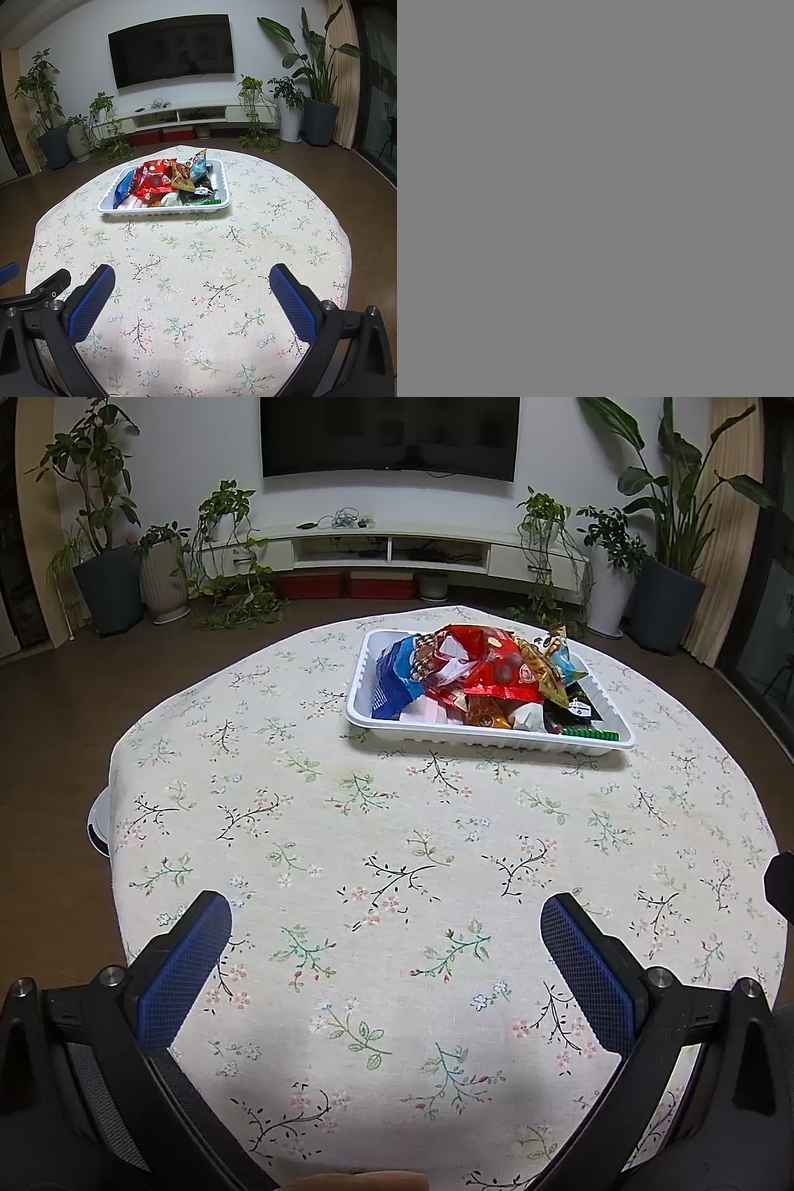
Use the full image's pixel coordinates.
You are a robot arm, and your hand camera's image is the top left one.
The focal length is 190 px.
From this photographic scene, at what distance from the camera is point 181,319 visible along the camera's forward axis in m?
0.202

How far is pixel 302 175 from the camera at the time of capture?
1.423 metres

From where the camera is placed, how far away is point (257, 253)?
277 millimetres

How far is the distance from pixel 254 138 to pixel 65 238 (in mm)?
1853

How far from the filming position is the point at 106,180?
1.718ft

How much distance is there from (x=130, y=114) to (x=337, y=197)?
7.171 ft

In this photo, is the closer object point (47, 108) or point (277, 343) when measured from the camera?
point (277, 343)

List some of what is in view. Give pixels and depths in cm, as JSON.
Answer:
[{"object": "white plastic tray", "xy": [167, 211], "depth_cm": 35.1}]

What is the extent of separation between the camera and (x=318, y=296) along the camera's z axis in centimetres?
20.0

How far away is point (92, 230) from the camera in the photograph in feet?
1.141

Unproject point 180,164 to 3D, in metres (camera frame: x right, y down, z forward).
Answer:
(-0.040, -0.075, 0.402)

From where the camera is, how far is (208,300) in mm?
222

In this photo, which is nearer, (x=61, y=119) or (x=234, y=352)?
(x=234, y=352)

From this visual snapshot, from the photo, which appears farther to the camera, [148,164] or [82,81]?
[82,81]

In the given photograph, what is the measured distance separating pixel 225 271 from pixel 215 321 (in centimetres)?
7.8

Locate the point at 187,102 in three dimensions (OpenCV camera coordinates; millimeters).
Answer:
(-111, -1098, 1951)

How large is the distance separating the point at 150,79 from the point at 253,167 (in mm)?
1923

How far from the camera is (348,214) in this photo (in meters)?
1.014
